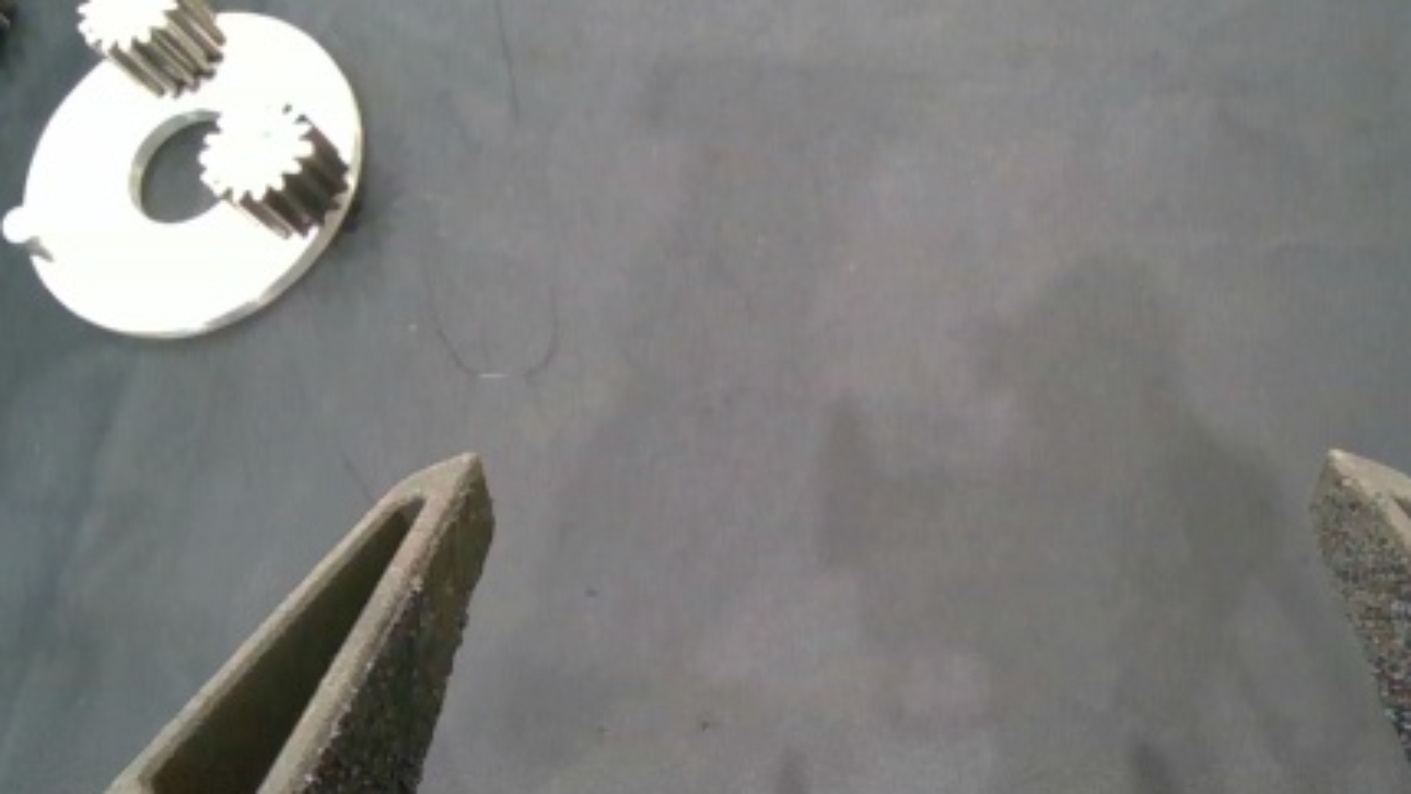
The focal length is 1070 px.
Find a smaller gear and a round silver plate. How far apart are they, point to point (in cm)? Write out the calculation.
Smaller gear: at (273, 162), depth ≈ 35.0 cm
Round silver plate: at (155, 277), depth ≈ 37.6 cm
Difference in the image plane ≈ 6.4 cm
Depth difference = 37.6 - 35.0 = 2.6 cm
Straight-line distance = √(difference in the image plane² + depth difference²) = √(6.4² + 2.6²) = 6.9 cm
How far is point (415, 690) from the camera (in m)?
0.103
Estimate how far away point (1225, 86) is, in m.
0.334
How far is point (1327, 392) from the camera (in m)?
0.305
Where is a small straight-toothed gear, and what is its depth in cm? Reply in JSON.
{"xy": [149, 24], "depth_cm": 37.2}
